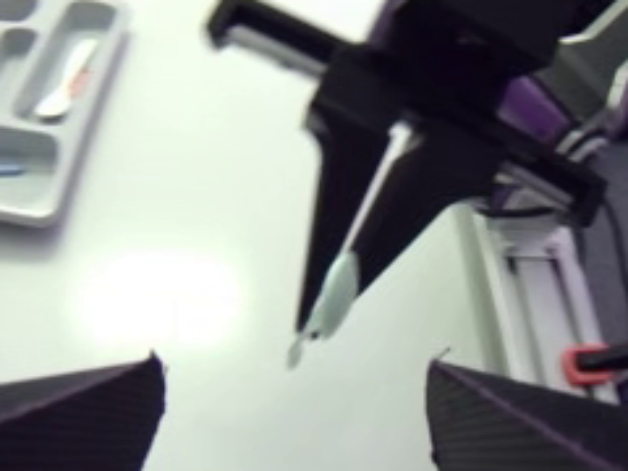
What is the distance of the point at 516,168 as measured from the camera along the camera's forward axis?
0.20 m

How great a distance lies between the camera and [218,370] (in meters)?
0.39

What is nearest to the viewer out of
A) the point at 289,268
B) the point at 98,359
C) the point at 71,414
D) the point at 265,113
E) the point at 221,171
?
the point at 71,414

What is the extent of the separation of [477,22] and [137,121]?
42.0 centimetres

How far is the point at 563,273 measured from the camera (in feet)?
1.43

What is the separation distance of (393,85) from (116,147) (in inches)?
14.03

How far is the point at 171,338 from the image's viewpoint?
15.57 inches

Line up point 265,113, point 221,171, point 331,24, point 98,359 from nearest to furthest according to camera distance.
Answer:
point 98,359 → point 221,171 → point 265,113 → point 331,24

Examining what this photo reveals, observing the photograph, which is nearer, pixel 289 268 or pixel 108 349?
pixel 108 349

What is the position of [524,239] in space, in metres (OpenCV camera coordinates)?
(0.163, 0.004, 0.439)

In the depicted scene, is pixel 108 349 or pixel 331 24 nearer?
pixel 108 349

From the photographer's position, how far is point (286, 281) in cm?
43.8

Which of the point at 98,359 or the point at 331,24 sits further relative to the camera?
the point at 331,24

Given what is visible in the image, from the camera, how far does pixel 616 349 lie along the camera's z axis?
0.37m

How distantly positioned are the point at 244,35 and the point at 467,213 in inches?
12.42

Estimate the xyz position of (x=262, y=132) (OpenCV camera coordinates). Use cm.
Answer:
(-4.6, -9.3, 52.6)

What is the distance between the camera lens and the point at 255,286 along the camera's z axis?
43.1cm

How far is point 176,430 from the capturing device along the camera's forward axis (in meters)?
0.36

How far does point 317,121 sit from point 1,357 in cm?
30.3

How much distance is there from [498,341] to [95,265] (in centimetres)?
29.8

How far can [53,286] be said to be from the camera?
0.40m

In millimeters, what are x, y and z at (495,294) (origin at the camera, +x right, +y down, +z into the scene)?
(132, 43, 416)
